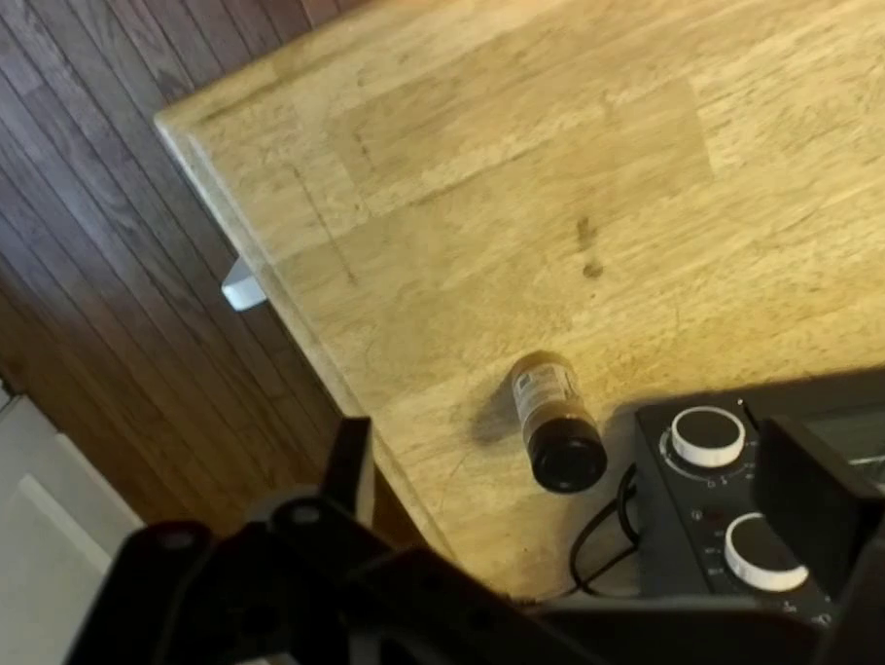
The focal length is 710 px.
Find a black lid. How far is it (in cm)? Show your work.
Pixel: (564, 444)
Endpoints: (560, 418), (575, 491)
Size in the image = √((575 − 560)² + (491 − 418)²) = 75 px
Actual size ≈ 4.5 cm
Distance = focal length × actual size ÷ size in the image = 710 × 4.5 ÷ 75 = 42.6 cm
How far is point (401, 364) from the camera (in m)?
0.488
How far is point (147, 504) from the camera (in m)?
1.694
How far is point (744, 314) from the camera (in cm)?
47.7
